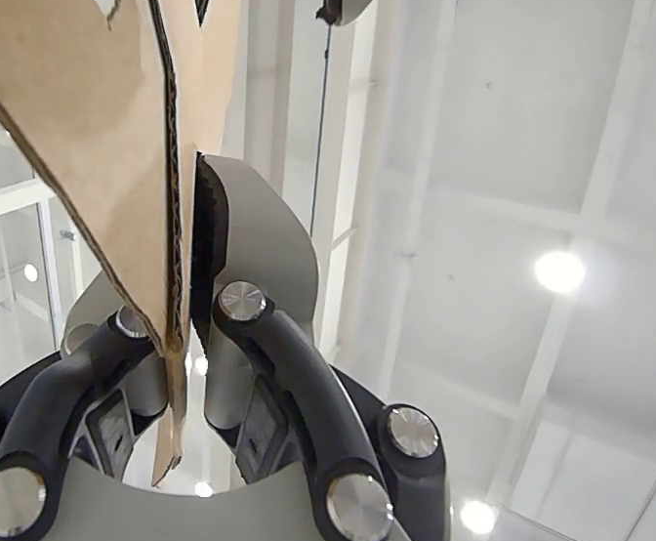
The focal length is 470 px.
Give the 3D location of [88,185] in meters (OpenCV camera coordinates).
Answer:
(-0.030, -0.010, 0.054)

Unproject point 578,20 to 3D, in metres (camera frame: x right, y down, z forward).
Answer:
(1.548, -1.526, 3.008)

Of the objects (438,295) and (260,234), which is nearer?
(260,234)

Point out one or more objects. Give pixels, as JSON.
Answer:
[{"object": "layered cardboard", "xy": [46, 53]}]

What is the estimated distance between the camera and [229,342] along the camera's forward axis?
0.09 metres

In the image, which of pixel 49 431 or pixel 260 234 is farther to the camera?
pixel 260 234

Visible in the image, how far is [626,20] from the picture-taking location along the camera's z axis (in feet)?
9.58

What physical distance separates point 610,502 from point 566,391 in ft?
3.52

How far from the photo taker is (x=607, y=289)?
372.7cm

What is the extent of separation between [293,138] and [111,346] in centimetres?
393.2

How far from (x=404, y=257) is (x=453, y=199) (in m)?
0.66

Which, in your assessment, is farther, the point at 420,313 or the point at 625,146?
the point at 420,313

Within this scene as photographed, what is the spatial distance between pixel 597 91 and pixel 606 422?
251.2 centimetres

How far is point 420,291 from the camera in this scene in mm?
4352

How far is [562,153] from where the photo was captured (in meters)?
3.42

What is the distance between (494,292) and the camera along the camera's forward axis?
13.366ft

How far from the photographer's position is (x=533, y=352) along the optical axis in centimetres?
416.3

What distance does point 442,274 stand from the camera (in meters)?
4.19
